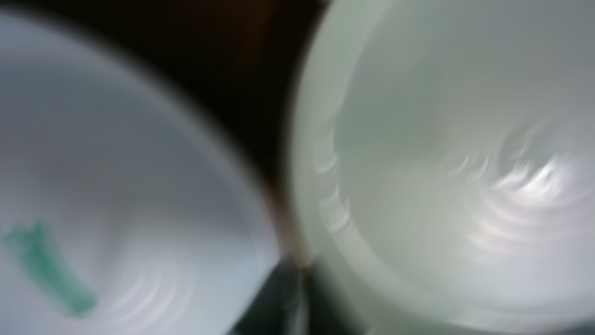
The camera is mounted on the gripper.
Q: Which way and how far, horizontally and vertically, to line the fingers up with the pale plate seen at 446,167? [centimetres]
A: Right 5.6 cm, up 2.5 cm
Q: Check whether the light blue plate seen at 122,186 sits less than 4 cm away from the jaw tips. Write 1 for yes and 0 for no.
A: 0
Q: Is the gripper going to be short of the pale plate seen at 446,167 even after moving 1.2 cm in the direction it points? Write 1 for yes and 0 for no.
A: 1
